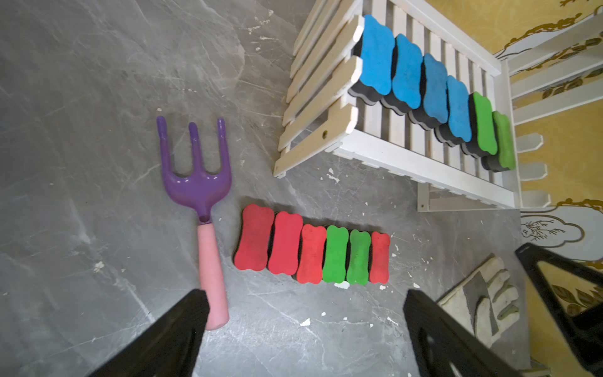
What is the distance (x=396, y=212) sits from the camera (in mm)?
377

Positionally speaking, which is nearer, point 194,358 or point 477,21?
point 194,358

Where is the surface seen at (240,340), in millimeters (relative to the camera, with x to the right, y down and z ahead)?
(-73, 172, 245)

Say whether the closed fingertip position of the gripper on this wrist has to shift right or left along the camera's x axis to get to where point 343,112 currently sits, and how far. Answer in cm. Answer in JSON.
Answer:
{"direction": "right", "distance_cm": 2.9}

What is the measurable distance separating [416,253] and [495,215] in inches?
11.85

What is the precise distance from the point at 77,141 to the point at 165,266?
147mm

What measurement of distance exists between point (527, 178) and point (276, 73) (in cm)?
36.5

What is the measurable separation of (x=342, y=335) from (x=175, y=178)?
294mm

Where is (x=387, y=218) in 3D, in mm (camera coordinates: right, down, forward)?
(147, 58, 366)

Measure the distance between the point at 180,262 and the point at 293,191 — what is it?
157 mm

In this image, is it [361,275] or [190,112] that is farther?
[361,275]

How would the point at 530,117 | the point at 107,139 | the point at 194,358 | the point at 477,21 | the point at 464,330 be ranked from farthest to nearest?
the point at 477,21
the point at 530,117
the point at 107,139
the point at 194,358
the point at 464,330

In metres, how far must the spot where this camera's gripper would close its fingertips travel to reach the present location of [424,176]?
0.172

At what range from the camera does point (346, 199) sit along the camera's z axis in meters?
0.337

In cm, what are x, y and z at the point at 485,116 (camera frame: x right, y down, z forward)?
(22.2, -7.6, 25.5)

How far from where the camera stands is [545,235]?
0.573 meters

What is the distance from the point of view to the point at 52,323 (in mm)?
186

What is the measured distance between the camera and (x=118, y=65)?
235mm

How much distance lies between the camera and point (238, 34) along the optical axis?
301 mm

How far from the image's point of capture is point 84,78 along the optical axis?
0.221 meters

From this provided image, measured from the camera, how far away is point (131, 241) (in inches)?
8.54

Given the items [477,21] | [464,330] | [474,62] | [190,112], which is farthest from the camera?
[477,21]

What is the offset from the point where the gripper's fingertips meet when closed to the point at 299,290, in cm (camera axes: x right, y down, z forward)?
(-0.5, 8.5, 18.7)

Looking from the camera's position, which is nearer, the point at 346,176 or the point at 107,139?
the point at 107,139

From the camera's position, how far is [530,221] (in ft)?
1.981

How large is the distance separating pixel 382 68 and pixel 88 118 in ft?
0.976

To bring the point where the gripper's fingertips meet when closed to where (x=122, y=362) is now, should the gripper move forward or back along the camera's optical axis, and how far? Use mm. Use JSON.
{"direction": "back", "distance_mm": 33}
